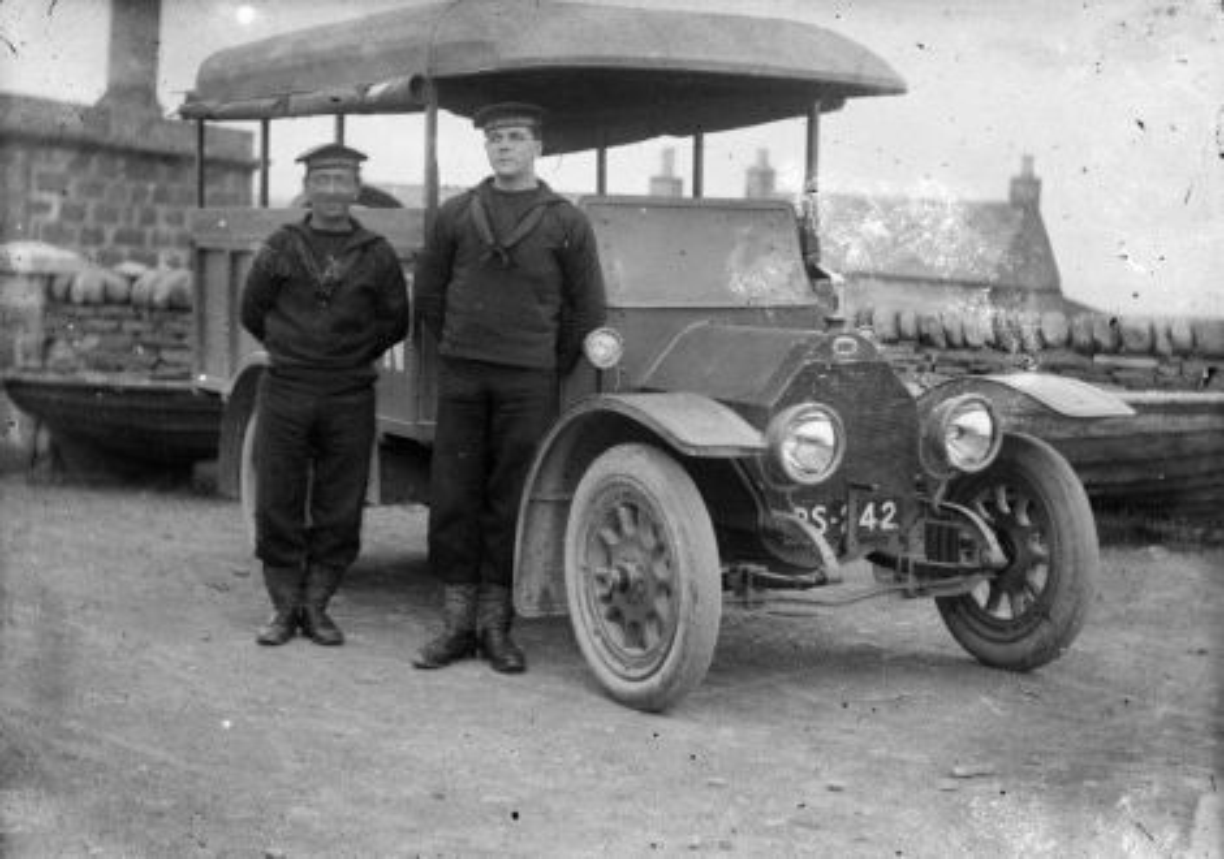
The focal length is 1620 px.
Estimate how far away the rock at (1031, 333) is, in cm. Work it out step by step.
Edge pixels: (1028, 312), (1031, 354)
Actual size ≈ 24.7 cm
Apparent size = √((1031 − 1028)² + (354 − 312)²) = 42 px
Depth = focal length × actual size / apparent size = 1620 × 24.7 / 42 = 952.7 cm
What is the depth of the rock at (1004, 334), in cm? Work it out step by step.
Edge pixels: (1003, 311), (1008, 352)
Actual size ≈ 23.5 cm
Apparent size = √((1008 − 1003)² + (352 − 311)²) = 41 px
Depth = focal length × actual size / apparent size = 1620 × 23.5 / 41 = 928.5 cm
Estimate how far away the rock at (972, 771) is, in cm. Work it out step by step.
Edge pixels: (950, 772), (994, 770)
Actual size ≈ 11.9 cm
Apparent size = √((994 − 950)² + (772 − 770)²) = 44 px
Depth = focal length × actual size / apparent size = 1620 × 11.9 / 44 = 438.1 cm
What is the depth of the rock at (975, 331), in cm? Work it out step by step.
Edge pixels: (973, 310), (973, 347)
Actual size ≈ 21.2 cm
Apparent size = 347 − 310 = 37 px
Depth = focal length × actual size / apparent size = 1620 × 21.2 / 37 = 928.2 cm
